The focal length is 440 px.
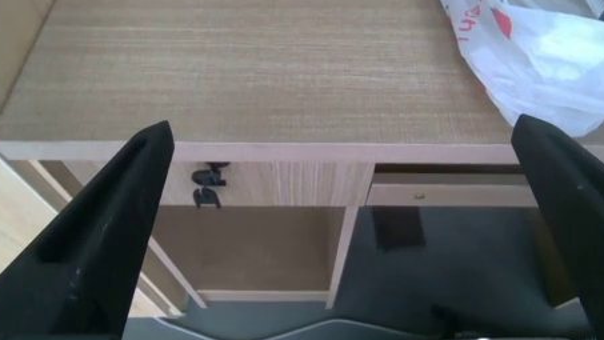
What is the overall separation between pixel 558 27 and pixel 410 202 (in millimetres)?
231

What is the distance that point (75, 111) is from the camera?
354 mm

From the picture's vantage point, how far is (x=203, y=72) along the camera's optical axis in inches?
14.84

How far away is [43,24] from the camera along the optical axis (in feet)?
1.329

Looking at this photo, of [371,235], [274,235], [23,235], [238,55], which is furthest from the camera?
[371,235]

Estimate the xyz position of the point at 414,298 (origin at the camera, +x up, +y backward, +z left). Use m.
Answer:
(-0.279, -0.969, -0.245)

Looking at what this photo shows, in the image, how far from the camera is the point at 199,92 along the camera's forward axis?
36.6 centimetres

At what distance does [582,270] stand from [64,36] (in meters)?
0.435

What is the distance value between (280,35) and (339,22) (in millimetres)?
59

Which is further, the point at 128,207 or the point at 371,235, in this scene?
the point at 371,235

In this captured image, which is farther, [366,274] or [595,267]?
[366,274]

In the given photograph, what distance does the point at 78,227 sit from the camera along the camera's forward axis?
9.0cm

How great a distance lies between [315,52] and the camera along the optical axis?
1.289 ft

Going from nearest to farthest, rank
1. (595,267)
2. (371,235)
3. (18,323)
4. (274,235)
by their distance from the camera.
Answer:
1. (18,323)
2. (595,267)
3. (274,235)
4. (371,235)

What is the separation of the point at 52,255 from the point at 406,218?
3.390 ft

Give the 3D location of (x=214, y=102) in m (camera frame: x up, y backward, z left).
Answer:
(0.056, -0.360, 0.072)

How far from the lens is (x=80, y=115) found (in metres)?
0.352

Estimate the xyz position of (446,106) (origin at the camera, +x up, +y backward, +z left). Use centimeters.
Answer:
(5.3, -36.6, -12.1)

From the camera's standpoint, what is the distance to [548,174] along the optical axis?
111mm

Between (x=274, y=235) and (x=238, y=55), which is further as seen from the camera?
(x=274, y=235)

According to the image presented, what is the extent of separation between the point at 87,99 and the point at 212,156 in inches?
4.59

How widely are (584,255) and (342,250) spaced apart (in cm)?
55.5

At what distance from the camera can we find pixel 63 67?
1.239 ft
